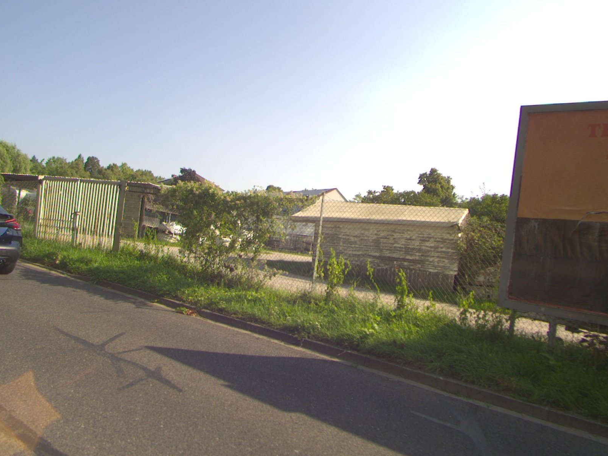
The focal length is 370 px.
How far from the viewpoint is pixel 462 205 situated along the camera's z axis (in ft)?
55.5

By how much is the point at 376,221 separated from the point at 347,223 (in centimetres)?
113

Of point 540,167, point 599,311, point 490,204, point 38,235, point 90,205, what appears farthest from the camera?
point 490,204

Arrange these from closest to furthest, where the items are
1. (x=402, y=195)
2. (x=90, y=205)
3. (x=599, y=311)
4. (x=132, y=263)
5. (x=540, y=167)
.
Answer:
(x=599, y=311) → (x=540, y=167) → (x=132, y=263) → (x=90, y=205) → (x=402, y=195)

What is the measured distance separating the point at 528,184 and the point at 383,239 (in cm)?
768

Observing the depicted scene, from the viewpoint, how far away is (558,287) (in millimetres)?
4994

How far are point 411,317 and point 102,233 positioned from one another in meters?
8.57

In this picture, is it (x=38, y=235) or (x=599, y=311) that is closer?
(x=599, y=311)

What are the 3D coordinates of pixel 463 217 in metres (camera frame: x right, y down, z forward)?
(5.31, -0.33, 12.59)

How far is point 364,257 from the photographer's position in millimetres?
13172

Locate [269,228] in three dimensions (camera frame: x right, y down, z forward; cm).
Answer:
(-68, 1, 731)

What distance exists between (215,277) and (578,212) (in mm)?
6300

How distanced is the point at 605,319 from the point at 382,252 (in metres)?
8.30

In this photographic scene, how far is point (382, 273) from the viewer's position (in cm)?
1285

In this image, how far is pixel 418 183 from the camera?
79587 millimetres

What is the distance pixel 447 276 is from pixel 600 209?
7294 mm

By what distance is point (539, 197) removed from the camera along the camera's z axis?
206 inches

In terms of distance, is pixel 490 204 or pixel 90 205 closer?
pixel 90 205

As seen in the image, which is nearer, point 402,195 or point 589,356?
point 589,356

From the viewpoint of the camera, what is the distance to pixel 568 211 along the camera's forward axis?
5.05 meters

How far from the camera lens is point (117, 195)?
32.8 ft

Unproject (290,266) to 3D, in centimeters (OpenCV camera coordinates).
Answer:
(-52, 147, 1455)

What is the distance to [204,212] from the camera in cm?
813
